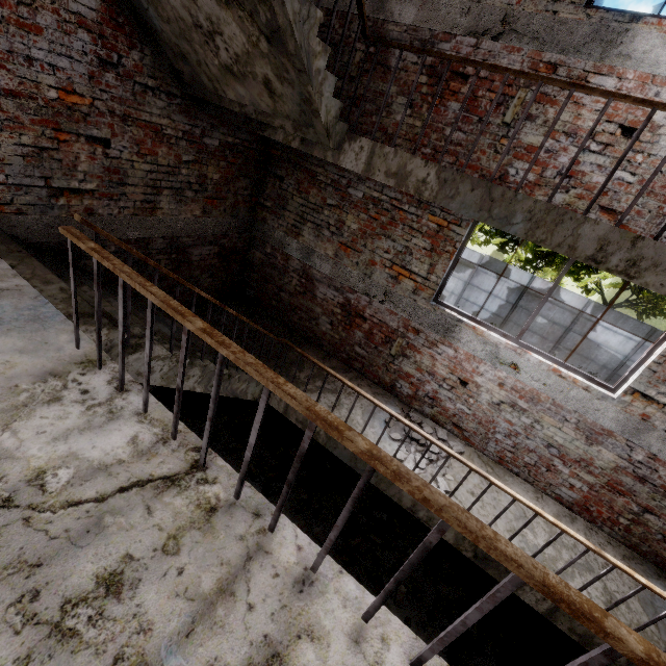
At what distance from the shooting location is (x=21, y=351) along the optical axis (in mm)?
2070

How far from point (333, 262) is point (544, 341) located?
58.2 feet

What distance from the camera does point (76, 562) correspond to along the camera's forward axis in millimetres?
1306

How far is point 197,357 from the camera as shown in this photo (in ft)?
12.2

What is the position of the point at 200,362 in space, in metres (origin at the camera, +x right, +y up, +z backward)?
(-1.37, -0.31, -3.44)

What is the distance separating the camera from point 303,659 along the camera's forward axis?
1.28 metres

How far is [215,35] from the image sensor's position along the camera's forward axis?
9.88 feet

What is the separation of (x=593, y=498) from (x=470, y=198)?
457cm

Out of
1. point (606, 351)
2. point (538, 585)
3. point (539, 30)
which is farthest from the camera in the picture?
point (606, 351)

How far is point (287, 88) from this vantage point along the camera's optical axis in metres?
3.08

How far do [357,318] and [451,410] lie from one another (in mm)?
2151

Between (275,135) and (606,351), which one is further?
(606,351)

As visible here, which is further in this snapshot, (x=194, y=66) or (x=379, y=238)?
(x=379, y=238)

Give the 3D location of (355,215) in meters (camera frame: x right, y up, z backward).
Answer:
(0.36, 1.87, -5.32)

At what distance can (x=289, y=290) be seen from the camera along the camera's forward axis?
6426 mm

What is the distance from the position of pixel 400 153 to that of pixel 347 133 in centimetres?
63

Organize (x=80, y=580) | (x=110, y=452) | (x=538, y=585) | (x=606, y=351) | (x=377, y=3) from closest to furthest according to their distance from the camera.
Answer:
(x=538, y=585)
(x=80, y=580)
(x=110, y=452)
(x=377, y=3)
(x=606, y=351)

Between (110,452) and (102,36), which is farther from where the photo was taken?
(102,36)

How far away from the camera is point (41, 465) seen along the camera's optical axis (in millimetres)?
1558

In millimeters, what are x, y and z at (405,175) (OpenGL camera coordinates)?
(704, 1534, -3240)

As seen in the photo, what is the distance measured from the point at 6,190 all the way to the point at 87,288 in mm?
1252

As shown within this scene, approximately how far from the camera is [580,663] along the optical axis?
0.97 meters

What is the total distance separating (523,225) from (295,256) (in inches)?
160
